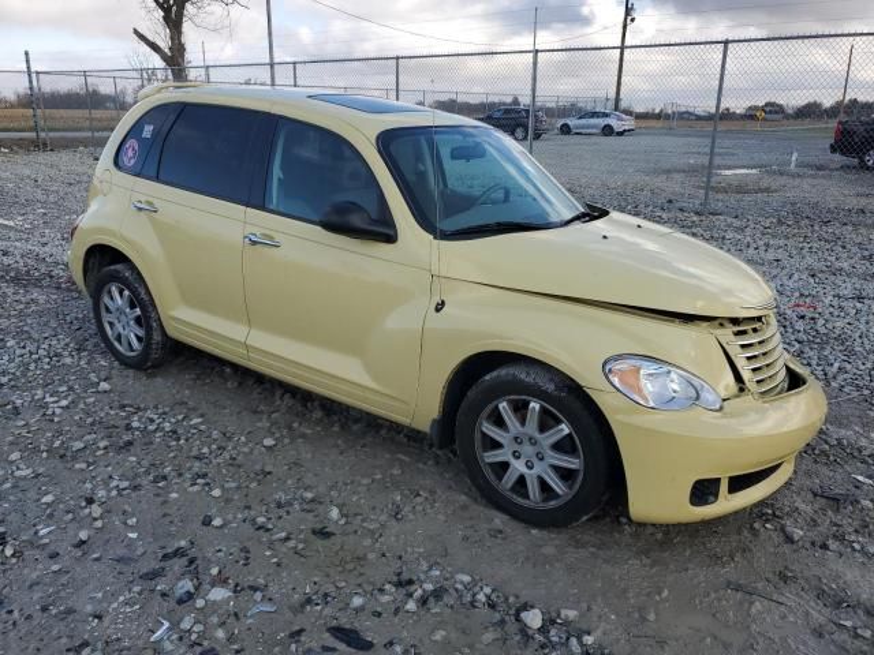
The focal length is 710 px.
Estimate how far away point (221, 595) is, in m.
2.787
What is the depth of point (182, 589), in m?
2.791
